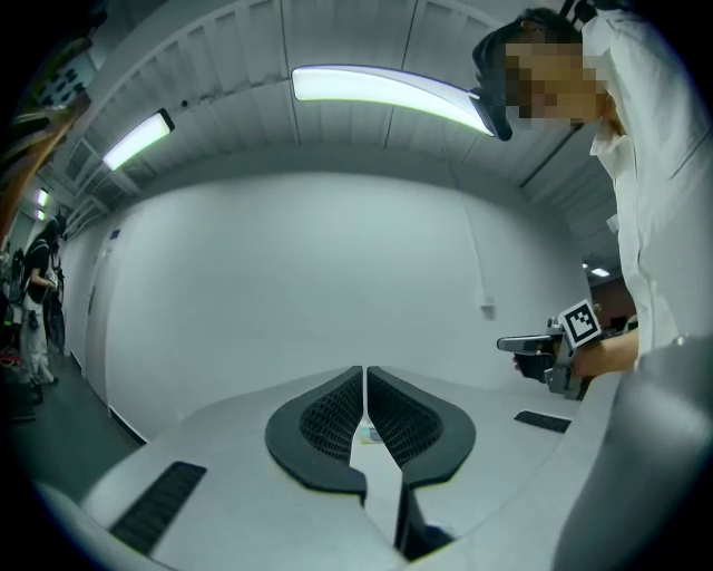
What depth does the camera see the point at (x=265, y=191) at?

The depth is 39.0 in.

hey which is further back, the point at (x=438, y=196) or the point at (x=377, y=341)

Probably the point at (x=438, y=196).

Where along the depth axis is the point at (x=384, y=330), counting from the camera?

The depth is 30.9 in.

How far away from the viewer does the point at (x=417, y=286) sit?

Depth: 34.0 in.

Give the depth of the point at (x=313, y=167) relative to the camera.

About 42.3 in.

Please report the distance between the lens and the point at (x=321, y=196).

It's about 39.2 in away.

